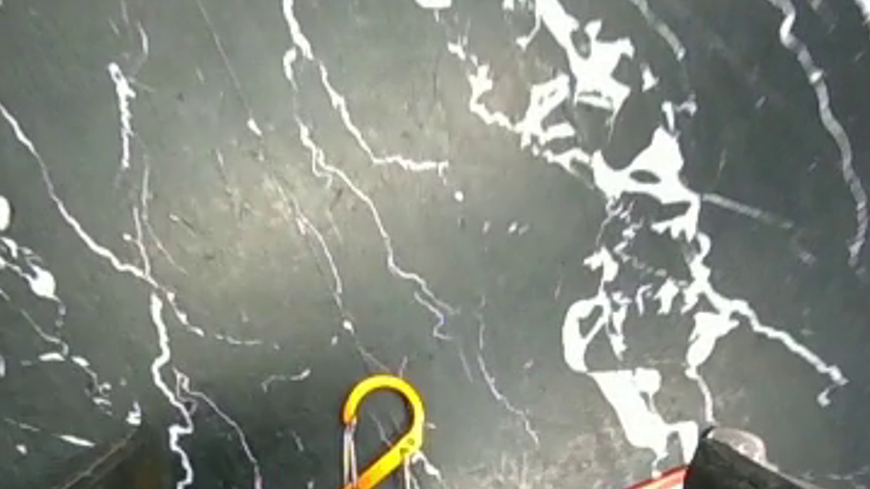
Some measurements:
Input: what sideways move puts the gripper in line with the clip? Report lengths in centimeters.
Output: left 0.8 centimeters
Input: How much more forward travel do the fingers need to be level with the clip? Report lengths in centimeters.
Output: roughly 5.9 centimeters
